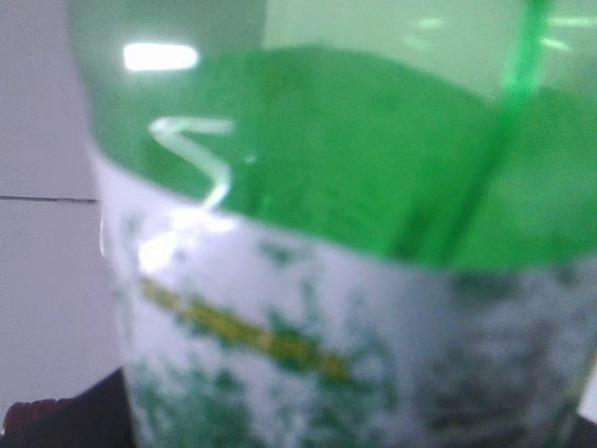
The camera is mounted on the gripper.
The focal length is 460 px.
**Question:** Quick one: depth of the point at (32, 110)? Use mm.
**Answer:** 377 millimeters

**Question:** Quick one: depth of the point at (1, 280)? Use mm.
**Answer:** 398 millimeters

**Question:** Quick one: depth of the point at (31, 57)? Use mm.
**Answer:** 368 millimeters

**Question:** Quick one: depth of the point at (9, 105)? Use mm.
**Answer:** 374 millimeters

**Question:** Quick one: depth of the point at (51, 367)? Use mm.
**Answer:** 418 millimeters

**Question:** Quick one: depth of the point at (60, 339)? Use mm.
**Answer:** 412 millimeters

